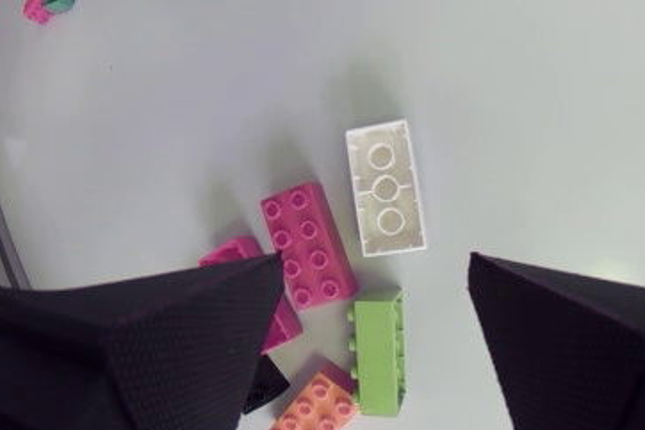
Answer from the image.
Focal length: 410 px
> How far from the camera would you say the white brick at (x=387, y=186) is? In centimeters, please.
That's 19.8 cm.
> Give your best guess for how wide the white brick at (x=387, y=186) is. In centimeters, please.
3.1 cm
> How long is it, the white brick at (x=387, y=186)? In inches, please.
It measures roughly 2.5 in.
